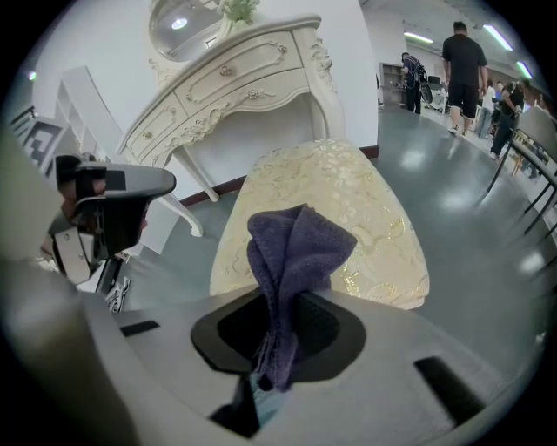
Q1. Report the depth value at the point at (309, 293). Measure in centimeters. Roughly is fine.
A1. 8

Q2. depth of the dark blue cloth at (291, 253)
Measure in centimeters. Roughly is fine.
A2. 10

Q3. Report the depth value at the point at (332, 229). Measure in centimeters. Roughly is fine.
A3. 10

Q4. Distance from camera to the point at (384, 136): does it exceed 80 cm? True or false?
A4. true

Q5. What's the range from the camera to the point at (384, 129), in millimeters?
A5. 1177

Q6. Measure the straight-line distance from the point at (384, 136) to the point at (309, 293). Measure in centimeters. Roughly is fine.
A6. 176

